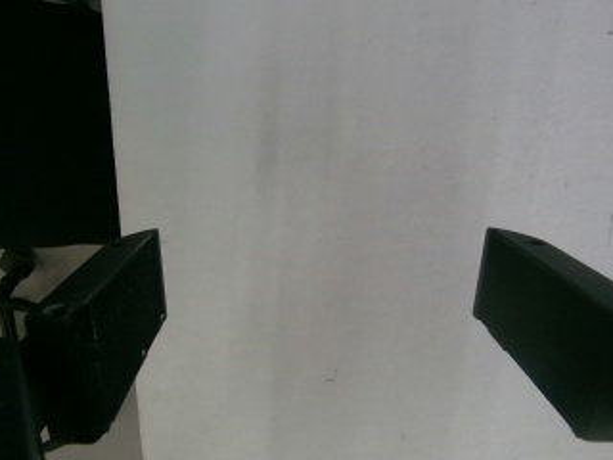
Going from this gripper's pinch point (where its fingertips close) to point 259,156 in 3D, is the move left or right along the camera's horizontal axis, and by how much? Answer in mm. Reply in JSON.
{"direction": "left", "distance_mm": 24}

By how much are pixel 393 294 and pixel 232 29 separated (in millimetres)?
144

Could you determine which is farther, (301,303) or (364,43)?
(301,303)

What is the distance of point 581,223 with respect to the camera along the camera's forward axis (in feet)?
0.696

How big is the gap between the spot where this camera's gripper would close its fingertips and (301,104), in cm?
9.8

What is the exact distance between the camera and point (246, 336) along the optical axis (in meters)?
0.208

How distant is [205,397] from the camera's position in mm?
213

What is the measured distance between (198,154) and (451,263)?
0.133 meters

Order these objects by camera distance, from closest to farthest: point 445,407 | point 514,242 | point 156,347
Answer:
point 514,242
point 156,347
point 445,407

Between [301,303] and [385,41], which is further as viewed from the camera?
[301,303]

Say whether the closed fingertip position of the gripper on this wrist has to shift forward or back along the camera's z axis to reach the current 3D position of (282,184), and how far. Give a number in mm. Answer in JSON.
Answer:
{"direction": "forward", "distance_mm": 81}

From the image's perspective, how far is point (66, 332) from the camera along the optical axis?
0.062 meters

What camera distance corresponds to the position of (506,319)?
3.64 inches

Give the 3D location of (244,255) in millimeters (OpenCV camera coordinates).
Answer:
(-30, 12, 200)

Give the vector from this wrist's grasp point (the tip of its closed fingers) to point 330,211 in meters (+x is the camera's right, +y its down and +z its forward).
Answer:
(0.009, -0.015, 0.086)

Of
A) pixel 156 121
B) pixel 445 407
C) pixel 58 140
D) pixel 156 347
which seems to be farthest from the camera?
pixel 58 140

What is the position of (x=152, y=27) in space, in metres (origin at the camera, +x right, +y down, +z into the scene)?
(-0.066, -0.087, 0.175)

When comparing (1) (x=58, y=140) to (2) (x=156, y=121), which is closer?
(2) (x=156, y=121)

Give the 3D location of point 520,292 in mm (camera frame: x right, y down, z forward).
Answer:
(44, 13, 88)

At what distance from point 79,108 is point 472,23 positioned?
24.8 cm

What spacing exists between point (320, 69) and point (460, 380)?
173 millimetres

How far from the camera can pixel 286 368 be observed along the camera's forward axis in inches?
8.41

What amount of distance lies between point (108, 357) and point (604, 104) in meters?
0.231

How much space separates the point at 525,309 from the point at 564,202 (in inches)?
5.90

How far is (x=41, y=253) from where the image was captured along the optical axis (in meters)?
0.821

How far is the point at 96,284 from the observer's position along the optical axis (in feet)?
0.232

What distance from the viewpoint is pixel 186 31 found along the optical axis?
176mm
